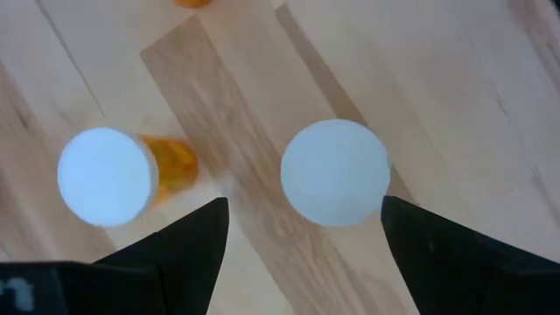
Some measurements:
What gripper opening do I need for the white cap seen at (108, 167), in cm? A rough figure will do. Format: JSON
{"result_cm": 5}
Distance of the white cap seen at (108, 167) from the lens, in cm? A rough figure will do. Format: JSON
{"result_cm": 12}
